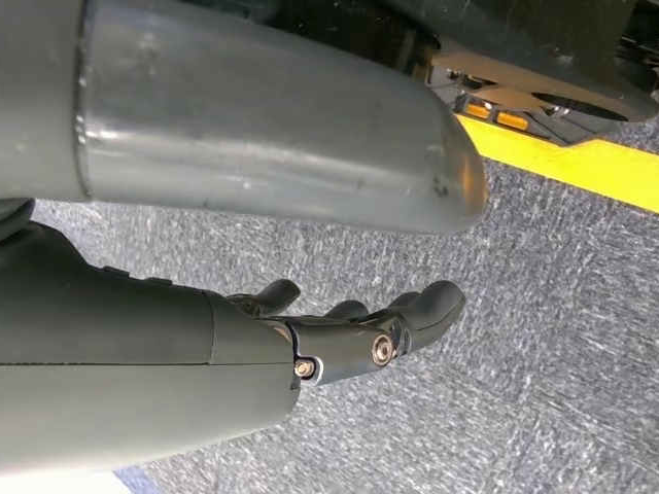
which nearer the point at <566, 24> or the point at <563, 404> ... The point at <566, 24>
camera range to the point at <530, 276> ... 47.8 cm
measured depth of the point at <454, 422> ... 54.3 cm
the point at <608, 252> observed depth ... 43.9 cm
Distance (the point at <608, 252>, the point at <530, 276>) ... 7.6 cm
